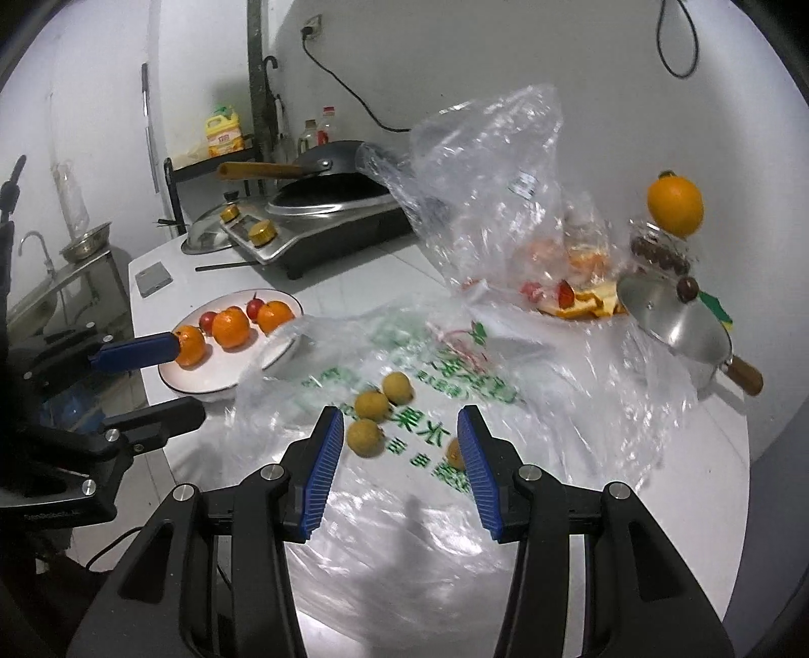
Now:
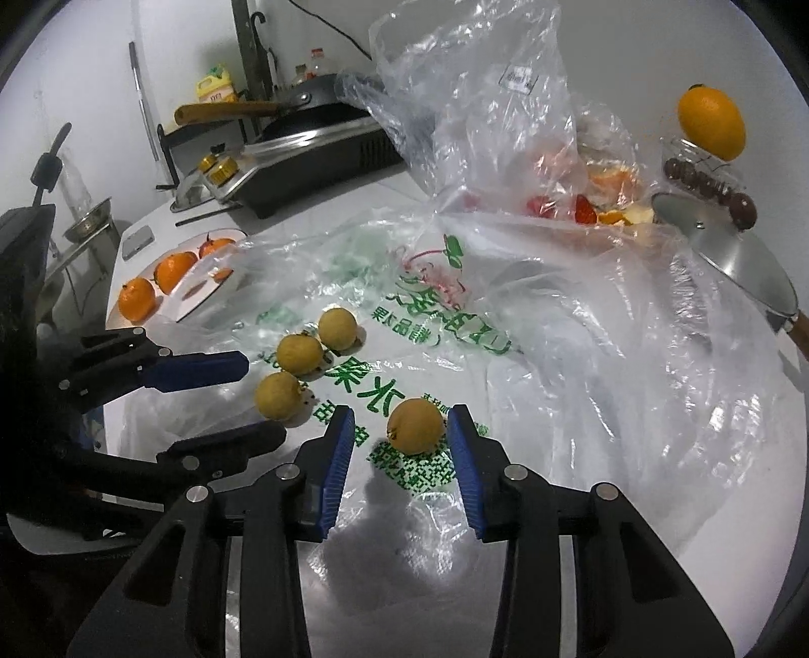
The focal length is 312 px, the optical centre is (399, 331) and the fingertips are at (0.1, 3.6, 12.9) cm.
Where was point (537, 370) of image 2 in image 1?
[535, 412]
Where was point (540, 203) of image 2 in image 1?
[533, 289]
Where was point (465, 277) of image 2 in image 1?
[488, 352]
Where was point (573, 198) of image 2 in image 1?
[557, 284]
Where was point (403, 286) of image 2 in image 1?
[437, 355]
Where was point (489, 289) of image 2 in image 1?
[504, 360]
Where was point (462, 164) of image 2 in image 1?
[475, 256]
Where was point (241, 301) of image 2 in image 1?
[305, 361]
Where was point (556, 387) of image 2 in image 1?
[549, 422]
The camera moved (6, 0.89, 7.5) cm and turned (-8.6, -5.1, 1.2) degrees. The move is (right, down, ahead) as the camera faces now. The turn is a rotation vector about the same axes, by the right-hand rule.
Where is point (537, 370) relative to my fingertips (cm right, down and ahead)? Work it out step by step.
In image 1: (535, 412)
Lens distortion: too large to triangulate
Depth by eye ≈ 15.3 cm
Right of the camera ≈ 7.3 cm
Down from the camera ≈ 2.1 cm
Offset = (right, down, depth) - fingertips = (7.3, 2.1, 15.3) - (0.1, 3.6, 12.9) = (7.2, -1.5, 2.4) cm
Between the fingers? no
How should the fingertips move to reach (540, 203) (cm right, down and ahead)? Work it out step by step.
In image 1: (533, 289)
Lens distortion: too large to triangulate
Depth by eye ≈ 23.5 cm
Right of the camera ≈ 12.3 cm
Down from the camera ≈ -11.1 cm
Offset = (right, down, depth) - fingertips = (12.3, -11.1, 23.5) - (0.1, 3.6, 12.9) = (12.2, -14.7, 10.6) cm
Between the fingers? no
